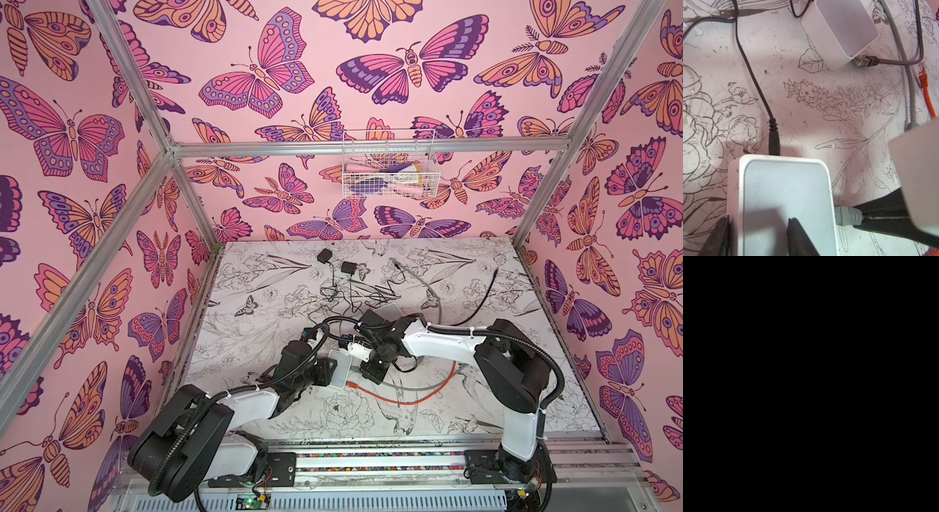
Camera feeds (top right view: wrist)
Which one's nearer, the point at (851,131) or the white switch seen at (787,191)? white switch seen at (787,191)
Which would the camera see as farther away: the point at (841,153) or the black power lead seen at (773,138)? point at (841,153)
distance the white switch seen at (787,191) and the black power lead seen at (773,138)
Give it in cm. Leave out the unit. 3.8
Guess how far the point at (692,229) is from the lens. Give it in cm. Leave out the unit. 7.7
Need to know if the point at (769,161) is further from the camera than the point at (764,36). No
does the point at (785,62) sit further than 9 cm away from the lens Yes
